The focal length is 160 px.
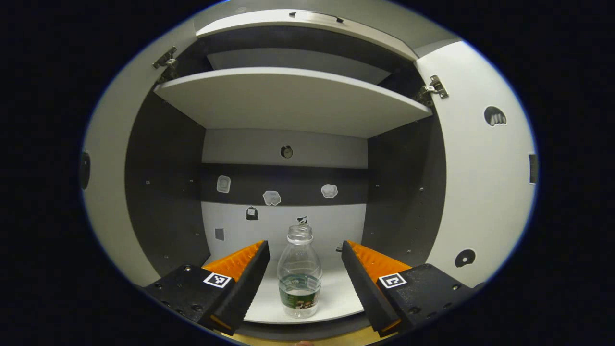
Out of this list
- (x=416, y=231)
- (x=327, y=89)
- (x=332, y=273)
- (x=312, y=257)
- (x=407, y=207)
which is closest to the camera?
(x=312, y=257)

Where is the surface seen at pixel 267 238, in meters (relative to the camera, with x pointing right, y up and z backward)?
(-0.104, -0.192, -0.377)

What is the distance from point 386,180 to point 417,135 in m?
0.156

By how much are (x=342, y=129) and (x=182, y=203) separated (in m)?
0.439

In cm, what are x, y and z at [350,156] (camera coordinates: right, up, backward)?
(13.2, 6.5, -43.3)

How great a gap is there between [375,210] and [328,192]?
0.148 meters

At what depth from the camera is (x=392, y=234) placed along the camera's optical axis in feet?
0.990

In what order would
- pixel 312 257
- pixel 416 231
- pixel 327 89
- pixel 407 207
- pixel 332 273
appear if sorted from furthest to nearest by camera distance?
pixel 332 273 > pixel 407 207 > pixel 416 231 > pixel 327 89 > pixel 312 257

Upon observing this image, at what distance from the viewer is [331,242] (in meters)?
0.408

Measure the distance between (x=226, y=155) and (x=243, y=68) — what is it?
281 mm

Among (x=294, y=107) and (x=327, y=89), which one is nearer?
(x=327, y=89)

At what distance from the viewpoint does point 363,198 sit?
433 mm

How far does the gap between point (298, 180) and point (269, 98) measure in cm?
24.4

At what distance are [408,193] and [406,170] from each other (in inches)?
2.28

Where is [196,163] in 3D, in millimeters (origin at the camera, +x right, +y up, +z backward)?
(-282, 37, -322)

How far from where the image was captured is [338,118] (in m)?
0.308

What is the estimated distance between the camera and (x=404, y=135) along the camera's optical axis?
289mm

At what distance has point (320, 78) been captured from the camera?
16.4 cm

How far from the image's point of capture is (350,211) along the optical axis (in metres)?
0.423

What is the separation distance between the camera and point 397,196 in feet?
1.022

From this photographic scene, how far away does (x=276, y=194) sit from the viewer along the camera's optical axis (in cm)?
38.9

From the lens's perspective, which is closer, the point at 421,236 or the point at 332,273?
the point at 421,236

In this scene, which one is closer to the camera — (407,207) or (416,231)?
(416,231)
